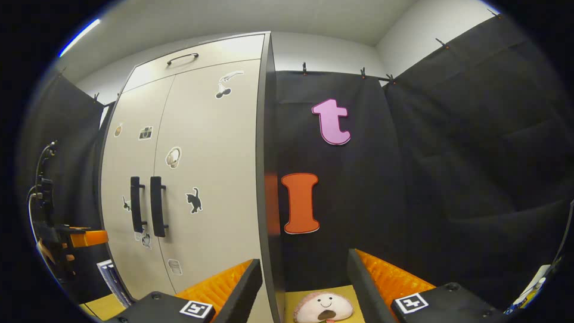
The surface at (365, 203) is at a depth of 85.8 cm.
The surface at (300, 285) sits 76.0 cm from the camera.
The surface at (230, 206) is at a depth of 33.3 cm.
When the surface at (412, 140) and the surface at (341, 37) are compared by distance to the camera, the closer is the surface at (412, 140).
